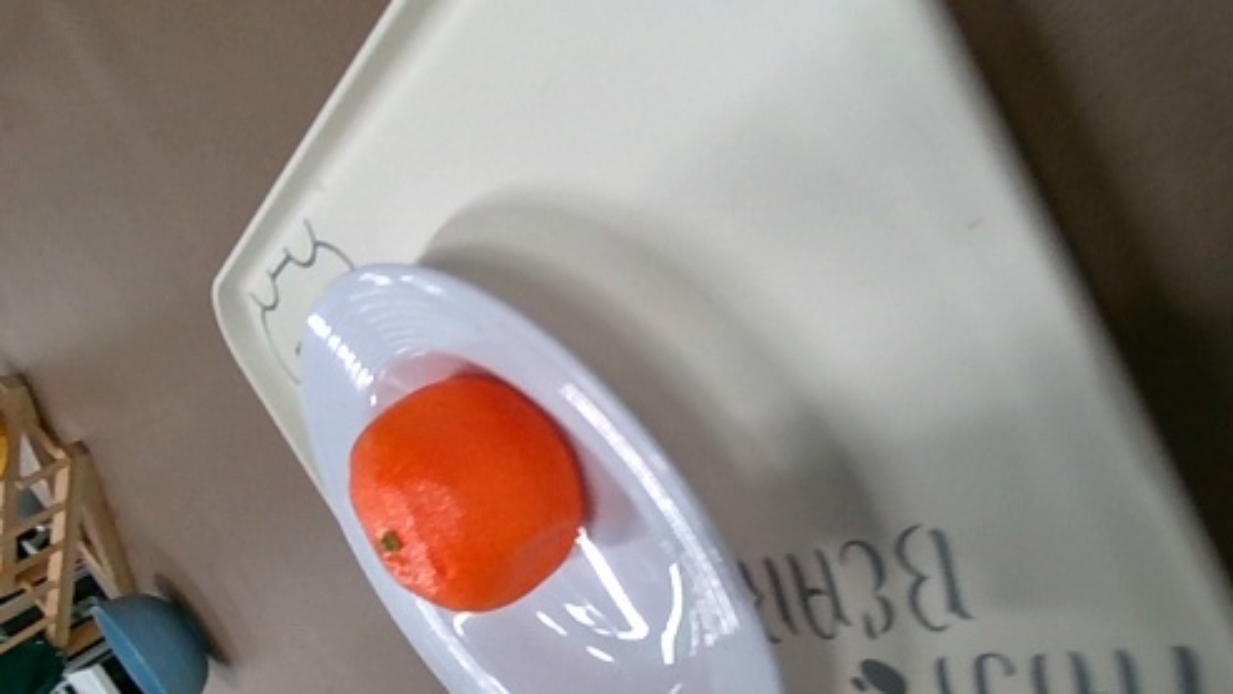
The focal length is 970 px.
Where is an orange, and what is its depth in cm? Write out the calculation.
Location: (462, 472)
Endpoints: (406, 398), (533, 588)
Size in pixels = sqrt((533 - 406)^2 + (588 - 398)^2) = 229 px
Physical size ≈ 7.0 cm
Distance = focal length * physical size / size in pixels = 970 * 7.0 / 229 = 29.7 cm
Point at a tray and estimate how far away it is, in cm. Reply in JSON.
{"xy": [662, 98], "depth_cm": 22.2}
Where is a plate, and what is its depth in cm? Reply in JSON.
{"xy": [625, 680], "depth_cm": 36.0}
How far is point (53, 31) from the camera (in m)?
0.447
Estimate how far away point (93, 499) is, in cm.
89.9
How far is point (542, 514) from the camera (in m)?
0.291
